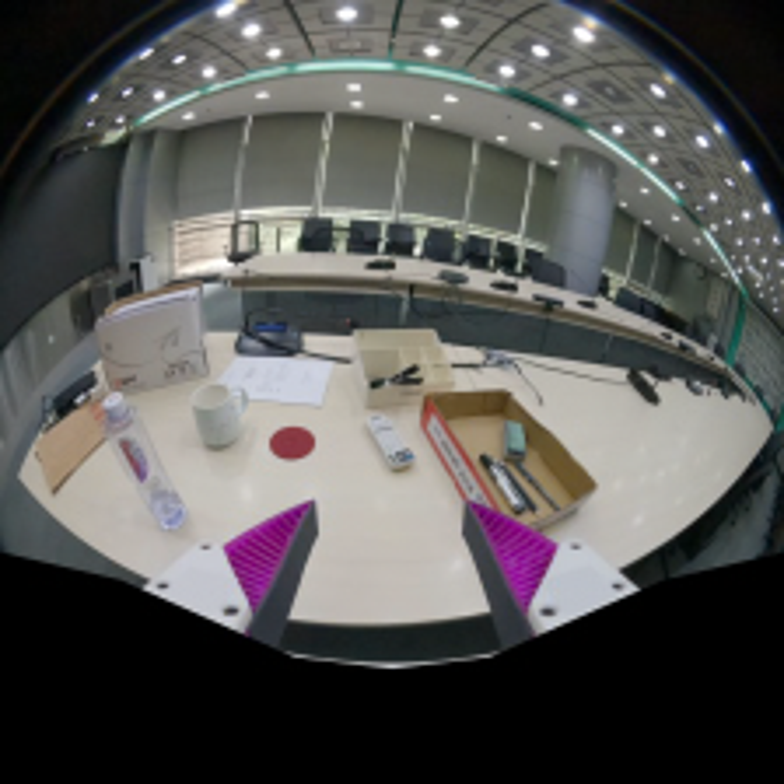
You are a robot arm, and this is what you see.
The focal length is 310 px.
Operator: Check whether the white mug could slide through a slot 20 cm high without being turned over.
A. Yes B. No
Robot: A
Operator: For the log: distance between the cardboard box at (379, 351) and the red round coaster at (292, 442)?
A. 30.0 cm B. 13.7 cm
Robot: A
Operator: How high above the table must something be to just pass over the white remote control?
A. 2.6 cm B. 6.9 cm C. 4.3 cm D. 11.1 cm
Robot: A
